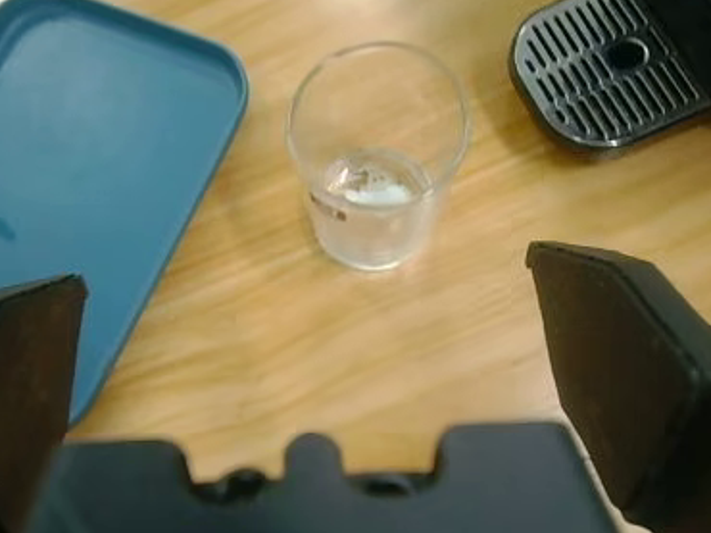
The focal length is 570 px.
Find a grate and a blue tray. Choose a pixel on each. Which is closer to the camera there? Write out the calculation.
Grate: at (596, 72), depth ~ 28.0 cm
Blue tray: at (68, 152), depth ~ 32.4 cm
Compare the depths: 28.0 < 32.4
Closer: grate
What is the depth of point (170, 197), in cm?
31.2
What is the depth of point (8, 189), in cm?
32.2
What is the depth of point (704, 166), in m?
0.291
